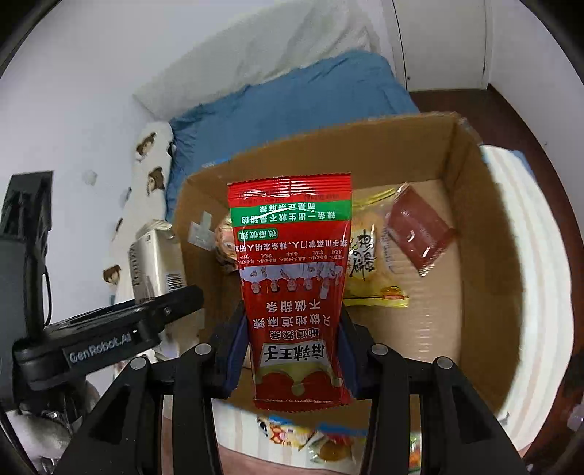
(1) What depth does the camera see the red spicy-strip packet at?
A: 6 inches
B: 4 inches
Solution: B
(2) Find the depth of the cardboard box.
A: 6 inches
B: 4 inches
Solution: A
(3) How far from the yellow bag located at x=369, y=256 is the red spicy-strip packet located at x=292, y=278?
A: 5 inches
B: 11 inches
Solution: A
